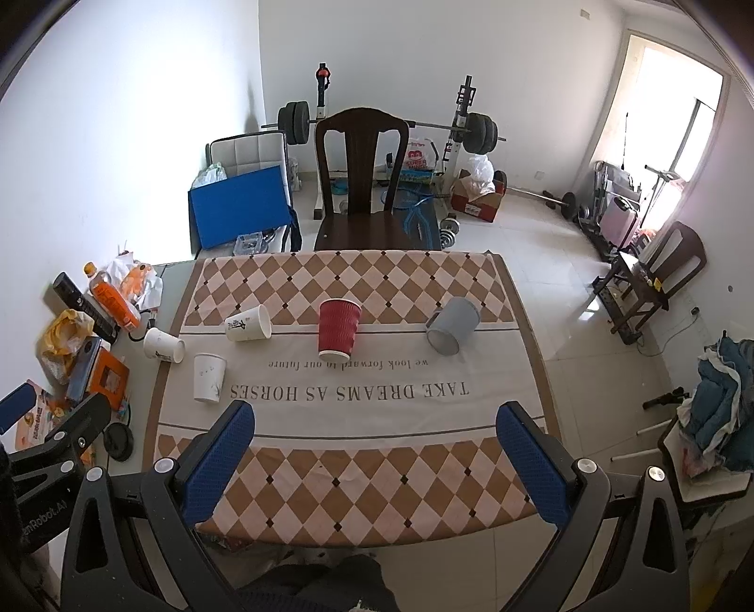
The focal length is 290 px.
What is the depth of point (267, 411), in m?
0.518
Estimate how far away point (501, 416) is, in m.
0.106
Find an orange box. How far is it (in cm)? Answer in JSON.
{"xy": [485, 207], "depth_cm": 204.0}
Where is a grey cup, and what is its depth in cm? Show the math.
Pixel: (454, 321)
Opposite edges: (434, 348), (468, 300)
Size in the image = sqrt((468 - 434)^2 + (348 - 300)^2) = 59 px
Actual size ≈ 12.5 cm
Depth = focal length * actual size / size in the image = 290 * 12.5 / 59 = 61.4 cm
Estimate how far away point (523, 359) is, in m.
0.614
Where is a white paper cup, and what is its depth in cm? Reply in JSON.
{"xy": [160, 345], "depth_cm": 51.3}
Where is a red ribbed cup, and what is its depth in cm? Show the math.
Pixel: (339, 315)
Opposite edges: (337, 362), (341, 298)
Size in the image = sqrt((341 - 337)^2 + (362 - 298)^2) = 64 px
Actual size ≈ 12.5 cm
Depth = focal length * actual size / size in the image = 290 * 12.5 / 64 = 56.6 cm
